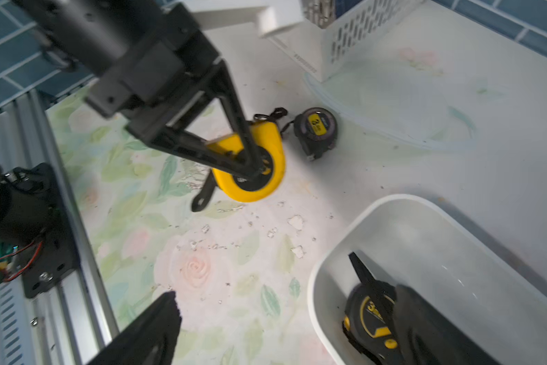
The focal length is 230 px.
Question: Is the gripper going to be short of the yellow label at 315,121 even after moving 50 centimetres in the direction it points? Answer yes or no.
Answer: no

Question: Compute the distance between the fingertips and the white storage box at 322,42. Give it in cm. Number only.
Answer: 33

Question: what sideways move puts the gripper in line with the yellow label at 315,121? Give it in cm. Number only. Positive means left.
Answer: -5

